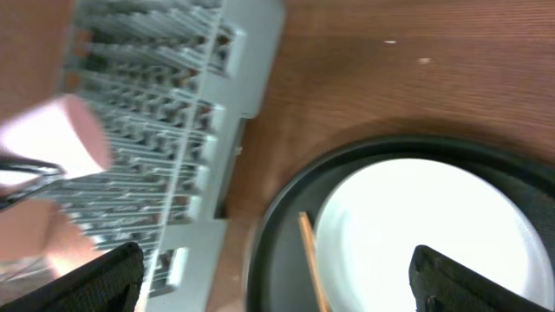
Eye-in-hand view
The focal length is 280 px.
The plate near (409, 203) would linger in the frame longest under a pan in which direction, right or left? Right
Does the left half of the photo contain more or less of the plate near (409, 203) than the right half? Less
